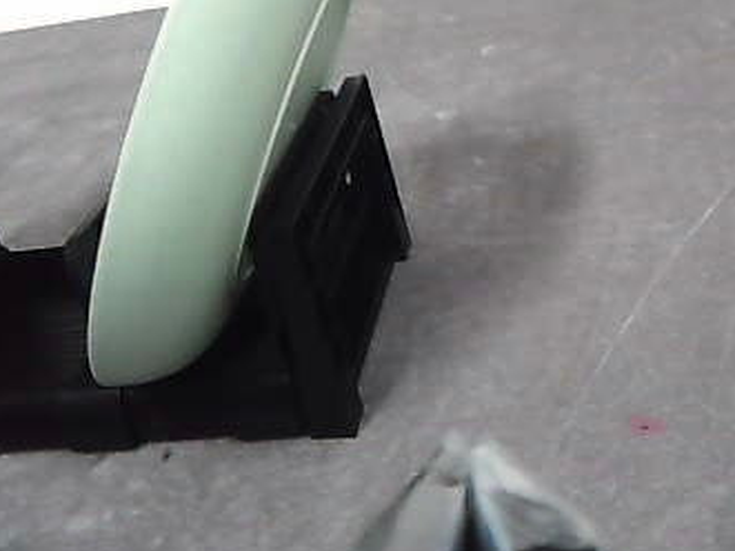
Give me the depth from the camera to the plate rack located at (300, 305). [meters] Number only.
0.307
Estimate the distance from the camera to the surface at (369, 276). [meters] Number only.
0.376
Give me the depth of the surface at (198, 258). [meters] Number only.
0.270
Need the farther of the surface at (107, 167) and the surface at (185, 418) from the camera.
surface at (107, 167)
